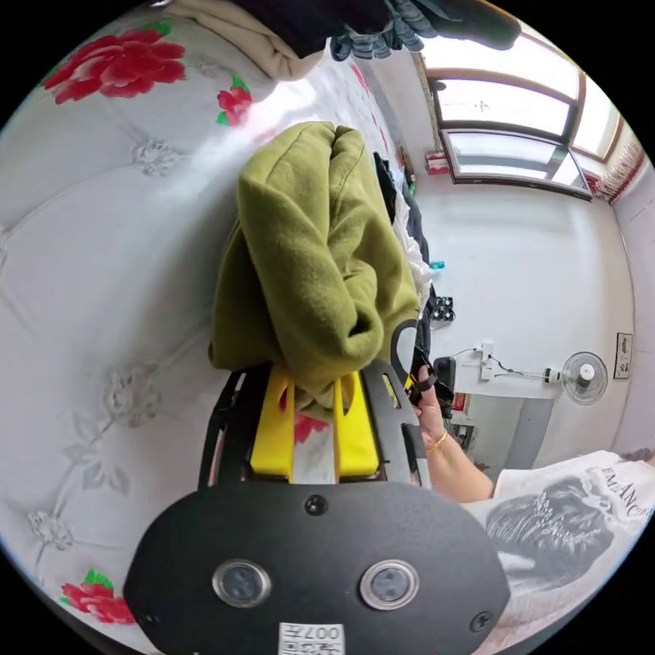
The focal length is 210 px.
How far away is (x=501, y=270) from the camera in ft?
5.713

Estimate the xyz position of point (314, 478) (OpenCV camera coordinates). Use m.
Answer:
(-0.019, 0.228, 0.268)

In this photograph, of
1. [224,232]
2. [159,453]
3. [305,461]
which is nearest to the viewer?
[159,453]

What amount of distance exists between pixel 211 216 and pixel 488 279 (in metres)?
2.500

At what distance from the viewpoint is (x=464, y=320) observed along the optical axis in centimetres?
195.1

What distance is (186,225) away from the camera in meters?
0.125

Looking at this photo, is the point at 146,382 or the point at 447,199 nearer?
the point at 146,382

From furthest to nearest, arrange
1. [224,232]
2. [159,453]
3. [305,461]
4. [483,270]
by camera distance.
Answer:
[483,270] → [305,461] → [224,232] → [159,453]

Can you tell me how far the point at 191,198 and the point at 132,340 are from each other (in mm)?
113

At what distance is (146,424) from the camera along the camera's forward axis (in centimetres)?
9.6

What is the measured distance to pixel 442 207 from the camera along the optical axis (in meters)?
2.056

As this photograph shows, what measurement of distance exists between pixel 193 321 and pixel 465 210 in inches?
110.75

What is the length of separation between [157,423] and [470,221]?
2.814 metres

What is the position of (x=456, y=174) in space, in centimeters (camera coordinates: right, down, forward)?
(130.9, -156.4, 157.0)

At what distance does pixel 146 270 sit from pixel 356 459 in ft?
0.514

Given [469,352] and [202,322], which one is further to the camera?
[469,352]

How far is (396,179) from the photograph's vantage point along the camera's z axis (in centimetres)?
92.6

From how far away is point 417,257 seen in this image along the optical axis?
0.784 metres

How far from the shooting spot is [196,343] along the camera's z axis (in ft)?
0.444

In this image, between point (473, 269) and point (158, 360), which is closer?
point (158, 360)

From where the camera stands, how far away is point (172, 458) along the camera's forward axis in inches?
4.19

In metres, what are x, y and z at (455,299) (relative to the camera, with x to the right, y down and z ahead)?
(1.377, -0.319, 2.010)
